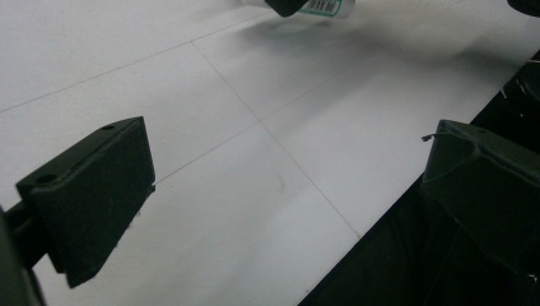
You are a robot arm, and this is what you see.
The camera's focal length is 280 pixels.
Looking at the surface at (457, 145) and the surface at (302, 36), the one further back is the surface at (302, 36).
Measured from the camera, the closer of the surface at (330, 240) and the surface at (208, 42) is the surface at (330, 240).
Comparing the surface at (152, 144) and the surface at (192, 56), the more distant object is the surface at (192, 56).
The surface at (465, 200) has a depth from the camera of 73 millimetres.
The vector from the surface at (208, 42) to the surface at (330, 240) has a length of 183 millimetres.
